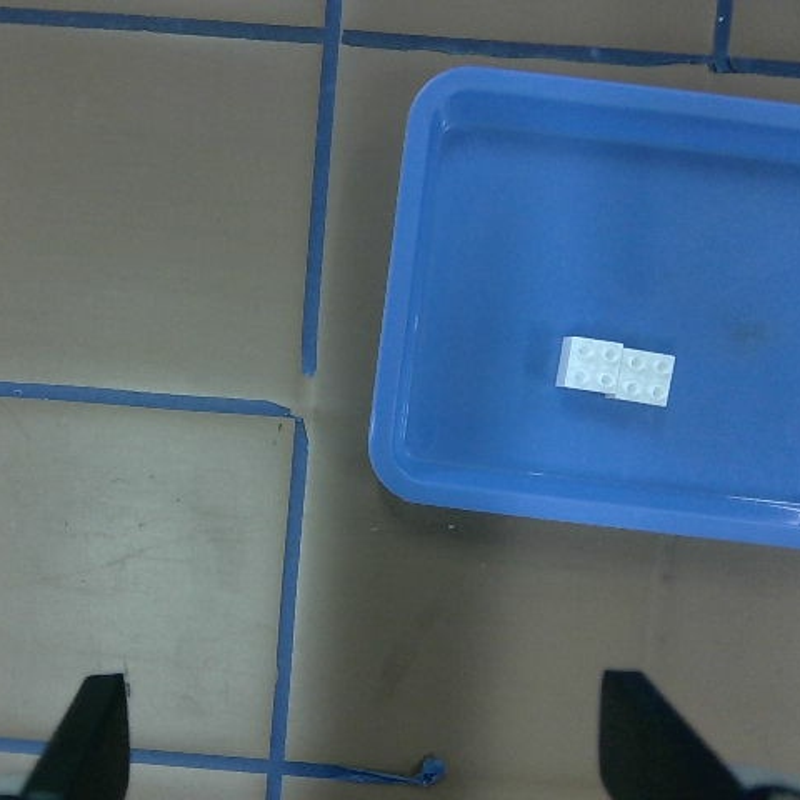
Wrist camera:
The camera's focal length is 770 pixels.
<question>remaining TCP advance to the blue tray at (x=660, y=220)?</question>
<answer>0.354 meters forward.</answer>
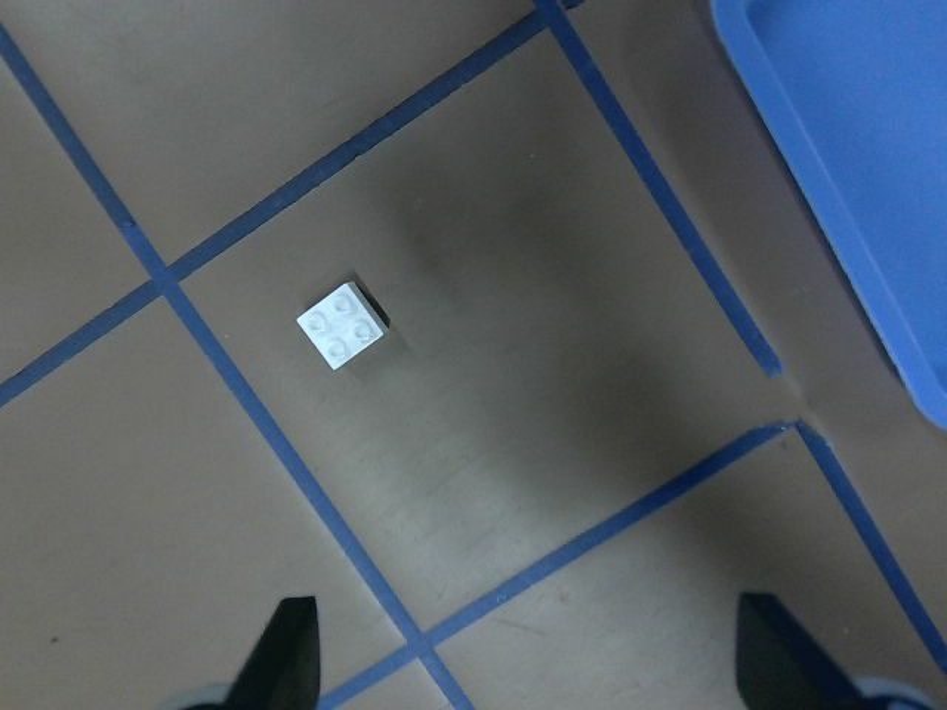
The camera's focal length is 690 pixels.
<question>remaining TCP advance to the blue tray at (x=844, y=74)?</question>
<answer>0.164 meters forward.</answer>
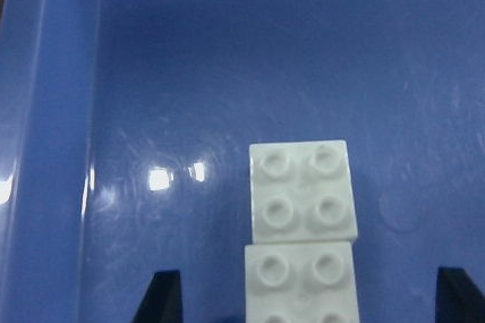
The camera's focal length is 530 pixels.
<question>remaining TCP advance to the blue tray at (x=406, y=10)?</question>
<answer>0.073 meters forward.</answer>
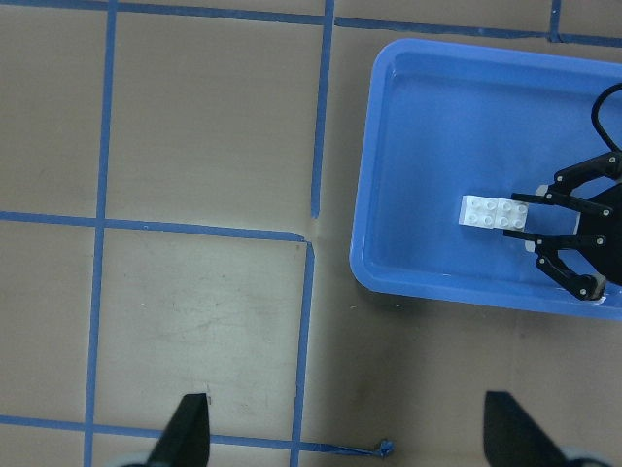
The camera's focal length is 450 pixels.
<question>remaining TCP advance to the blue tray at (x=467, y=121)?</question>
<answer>0.357 meters forward.</answer>
